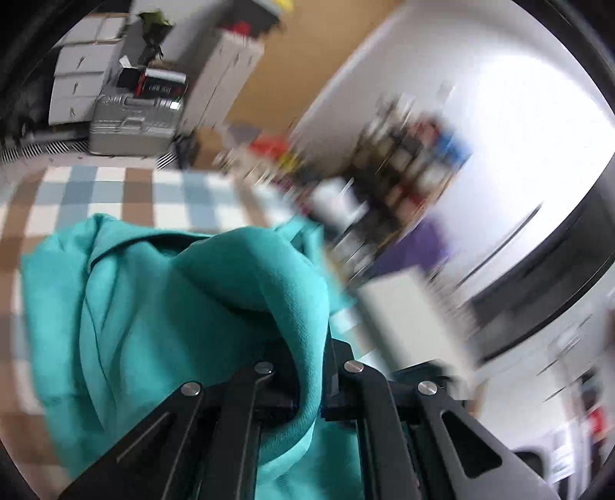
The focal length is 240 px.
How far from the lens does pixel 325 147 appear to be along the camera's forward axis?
192.7 centimetres

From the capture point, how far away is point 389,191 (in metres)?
1.34

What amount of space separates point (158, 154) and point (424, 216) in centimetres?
153.8

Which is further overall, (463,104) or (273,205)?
(463,104)

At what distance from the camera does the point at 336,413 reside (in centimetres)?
6.4

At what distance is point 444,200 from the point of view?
1.27 meters

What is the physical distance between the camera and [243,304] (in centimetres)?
12.2

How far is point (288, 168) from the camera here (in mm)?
1583

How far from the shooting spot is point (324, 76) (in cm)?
163.3

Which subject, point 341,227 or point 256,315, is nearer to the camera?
point 256,315

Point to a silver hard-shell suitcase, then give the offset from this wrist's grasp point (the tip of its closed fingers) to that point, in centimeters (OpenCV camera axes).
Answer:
(131, 127), offset (-79.5, -64.9, 59.6)

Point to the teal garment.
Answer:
(162, 308)

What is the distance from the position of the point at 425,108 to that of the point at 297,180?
1078 mm

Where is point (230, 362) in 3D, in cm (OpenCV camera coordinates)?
(-3.9, 5.2, 11.1)

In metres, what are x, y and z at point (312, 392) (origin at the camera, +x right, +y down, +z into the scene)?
(0.002, 0.041, 0.067)

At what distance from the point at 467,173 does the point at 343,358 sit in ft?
5.09

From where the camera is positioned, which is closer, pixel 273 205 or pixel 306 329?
pixel 306 329

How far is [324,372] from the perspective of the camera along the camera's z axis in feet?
0.25

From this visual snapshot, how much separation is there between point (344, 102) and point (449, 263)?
158.6 centimetres
